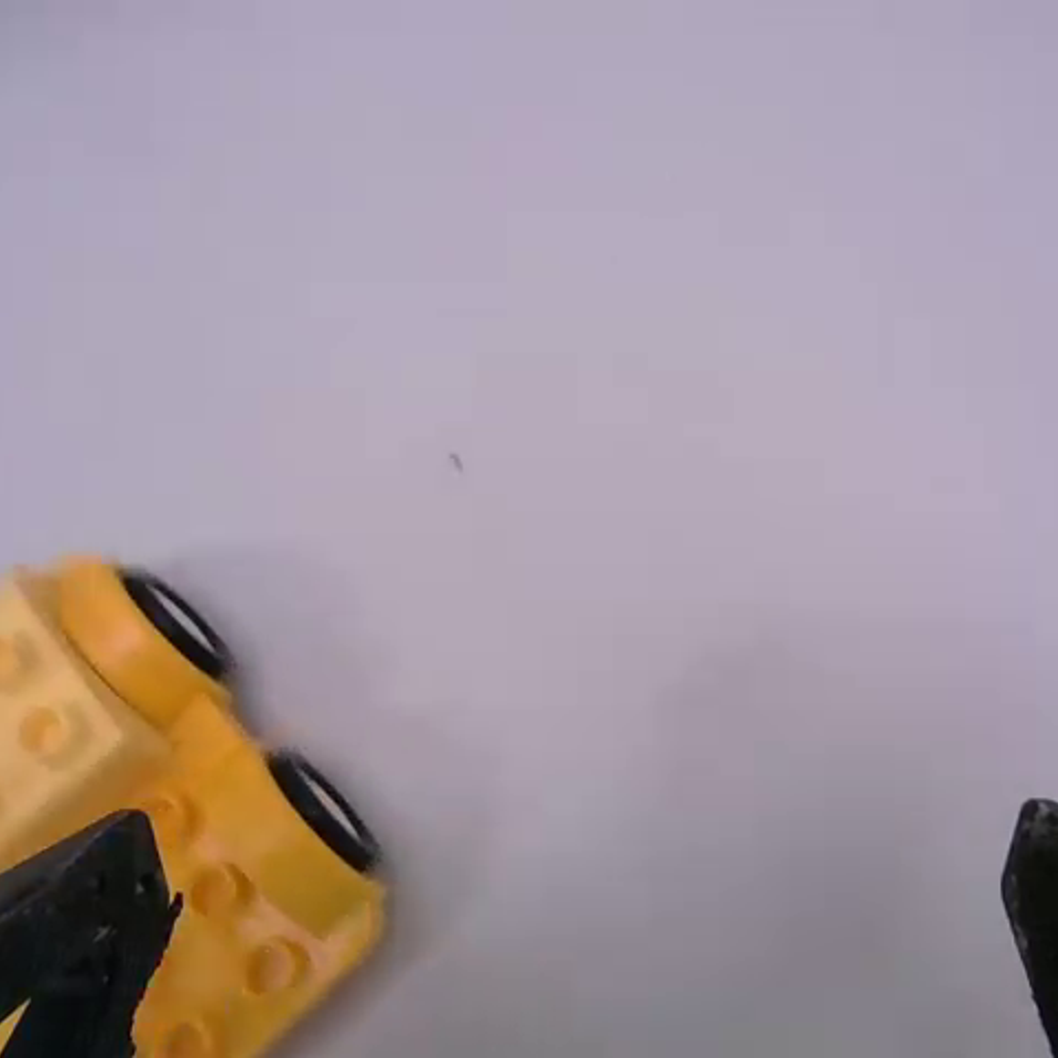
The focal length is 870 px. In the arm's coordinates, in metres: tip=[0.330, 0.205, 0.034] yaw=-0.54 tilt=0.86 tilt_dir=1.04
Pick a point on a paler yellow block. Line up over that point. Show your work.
Paler yellow block: at (65, 704)
Where the gripper would land: (592, 876)
Error right in the picture ≈ -0.083 m
Error up in the picture ≈ 0.025 m
Picture right, in the arm's axes = (cos(yaw), sin(yaw)) = (cos(-0.54), sin(-0.54)) = (0.858, -0.514)
Picture up, in the arm's axes = (-sin(yaw), cos(yaw)) = (0.514, 0.858)
Move = error right × picture right + error up × picture up = -0.083 × (0.858, -0.514) + 0.025 × (0.514, 0.858) = (-0.058, 0.064) m
New position = tip + move = (0.330, 0.205) + (-0.058, 0.064) = (0.272, 0.269) m
Length of the move = √((-0.058)² + 0.064²) = 0.086 m
Lined up before moving (within 0.02 m)? 0.086 ≥ 0.02, so no
